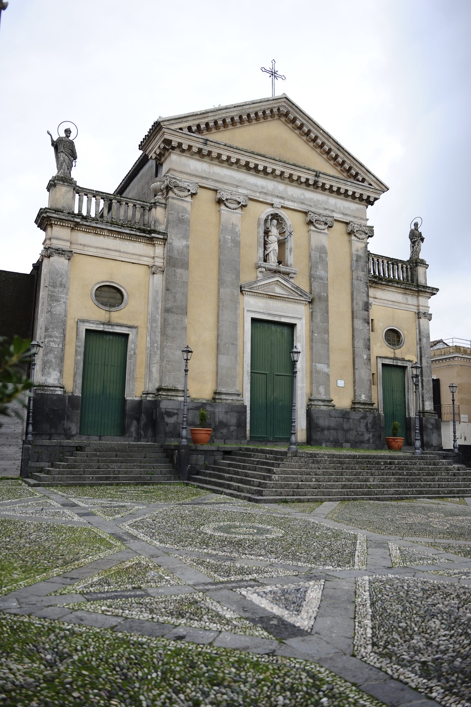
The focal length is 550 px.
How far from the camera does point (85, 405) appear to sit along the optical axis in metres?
16.3

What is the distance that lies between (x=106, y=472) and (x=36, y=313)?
6873mm

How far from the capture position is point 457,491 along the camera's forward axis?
13664mm

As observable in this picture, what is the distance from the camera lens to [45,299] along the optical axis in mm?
15875

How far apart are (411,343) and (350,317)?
11.5 feet

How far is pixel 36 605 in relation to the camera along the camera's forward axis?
411cm

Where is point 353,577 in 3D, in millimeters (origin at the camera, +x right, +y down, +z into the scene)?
(1138, 2162, 5328)

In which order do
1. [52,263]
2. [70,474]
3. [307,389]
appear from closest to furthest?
[70,474] → [52,263] → [307,389]

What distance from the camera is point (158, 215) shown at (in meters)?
17.8

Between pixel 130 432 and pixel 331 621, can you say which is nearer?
pixel 331 621

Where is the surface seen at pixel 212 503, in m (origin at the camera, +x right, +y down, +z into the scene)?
(-0.44, 2.88, 10.65)

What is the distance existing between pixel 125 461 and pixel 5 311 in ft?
28.1

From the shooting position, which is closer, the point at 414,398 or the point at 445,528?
the point at 445,528

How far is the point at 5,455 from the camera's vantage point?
16.3m

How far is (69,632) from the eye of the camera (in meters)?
3.51

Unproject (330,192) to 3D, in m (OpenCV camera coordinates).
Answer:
(3.57, -6.05, 20.77)

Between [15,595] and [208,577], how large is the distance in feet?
5.55

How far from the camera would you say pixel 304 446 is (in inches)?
700

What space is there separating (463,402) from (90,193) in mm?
25708

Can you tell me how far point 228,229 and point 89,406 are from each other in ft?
24.2

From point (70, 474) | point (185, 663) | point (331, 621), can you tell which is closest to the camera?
point (185, 663)

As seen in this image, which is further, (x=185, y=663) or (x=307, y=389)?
(x=307, y=389)

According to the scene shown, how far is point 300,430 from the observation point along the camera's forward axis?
1894cm
